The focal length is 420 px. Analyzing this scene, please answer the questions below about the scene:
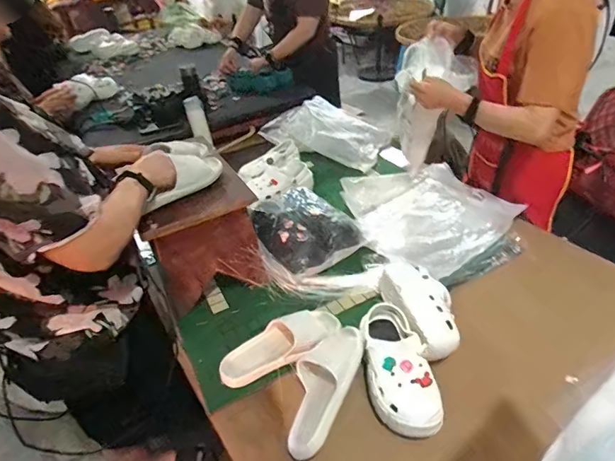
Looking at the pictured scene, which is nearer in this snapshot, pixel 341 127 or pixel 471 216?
pixel 471 216

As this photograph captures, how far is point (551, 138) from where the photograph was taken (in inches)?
40.88

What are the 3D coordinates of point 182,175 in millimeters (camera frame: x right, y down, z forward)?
(-265, -117, 892)

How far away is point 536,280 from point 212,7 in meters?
2.39

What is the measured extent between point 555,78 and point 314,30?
1049 millimetres

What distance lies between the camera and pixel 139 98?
1728 millimetres

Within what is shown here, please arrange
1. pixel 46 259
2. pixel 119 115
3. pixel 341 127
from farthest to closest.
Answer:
pixel 119 115, pixel 341 127, pixel 46 259

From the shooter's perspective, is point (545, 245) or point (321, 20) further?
point (321, 20)

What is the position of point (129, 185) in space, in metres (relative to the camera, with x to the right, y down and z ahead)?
(-0.320, -0.081, 0.751)

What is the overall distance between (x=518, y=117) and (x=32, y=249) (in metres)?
0.91

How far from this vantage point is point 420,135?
3.761ft

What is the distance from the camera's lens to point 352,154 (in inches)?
55.97

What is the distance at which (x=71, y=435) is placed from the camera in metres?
1.30

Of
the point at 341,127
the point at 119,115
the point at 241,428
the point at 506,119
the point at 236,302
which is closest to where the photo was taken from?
the point at 241,428

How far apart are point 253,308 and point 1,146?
0.58m

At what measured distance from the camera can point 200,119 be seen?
155.3 cm

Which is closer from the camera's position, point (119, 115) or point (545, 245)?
point (545, 245)

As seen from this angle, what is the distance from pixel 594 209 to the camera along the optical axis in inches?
52.58

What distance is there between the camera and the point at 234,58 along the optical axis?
1.77m

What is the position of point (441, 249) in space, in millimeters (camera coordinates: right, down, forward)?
(340, 49, 1052)

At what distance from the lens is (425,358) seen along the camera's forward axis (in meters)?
0.75

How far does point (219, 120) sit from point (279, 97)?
33.5 cm

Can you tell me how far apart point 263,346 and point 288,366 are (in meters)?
0.07
